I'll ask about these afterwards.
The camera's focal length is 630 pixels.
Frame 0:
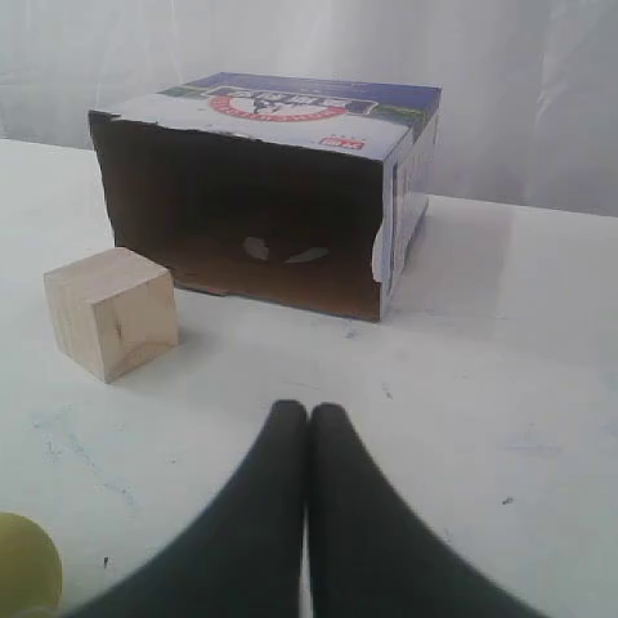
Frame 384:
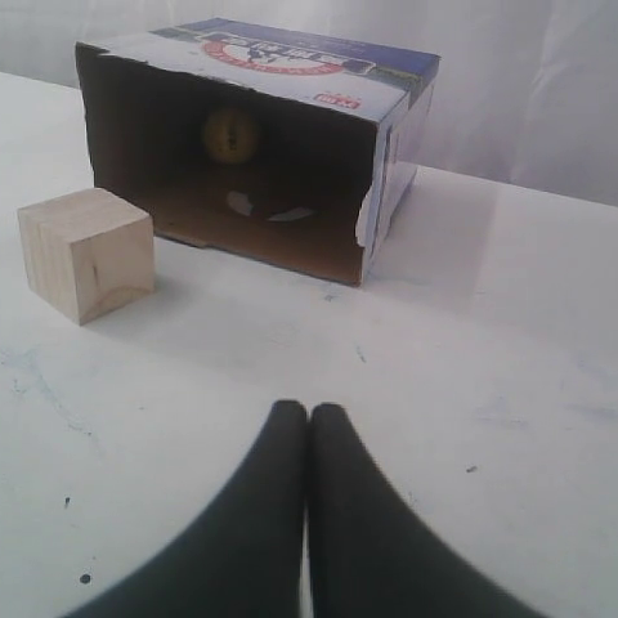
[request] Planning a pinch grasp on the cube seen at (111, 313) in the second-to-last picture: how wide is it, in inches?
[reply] Around 3.6 inches
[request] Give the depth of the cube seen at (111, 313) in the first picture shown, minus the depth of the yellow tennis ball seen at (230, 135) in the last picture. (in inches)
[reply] -8.8 inches
